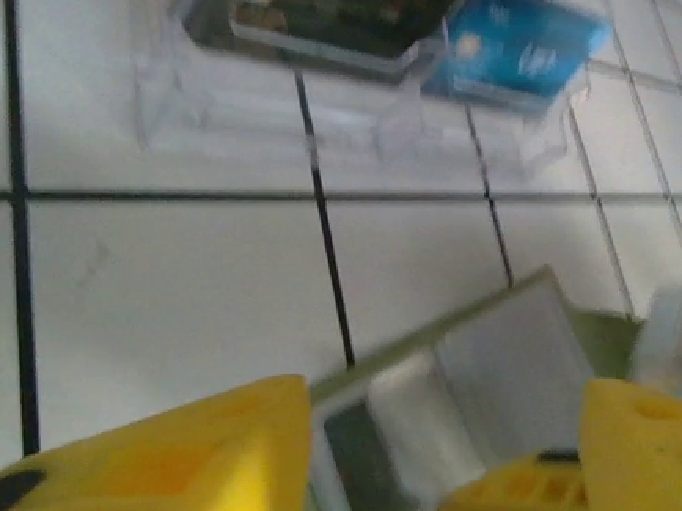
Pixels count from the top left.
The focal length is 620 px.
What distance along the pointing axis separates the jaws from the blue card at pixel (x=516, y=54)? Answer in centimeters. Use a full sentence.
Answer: The fingertips would draw level with the blue card at pixel (x=516, y=54) after a forward move of 20 cm.
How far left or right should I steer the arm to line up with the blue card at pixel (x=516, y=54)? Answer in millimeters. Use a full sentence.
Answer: The off-center distance of the blue card at pixel (x=516, y=54) from the gripper centerline is 33 mm to the right.
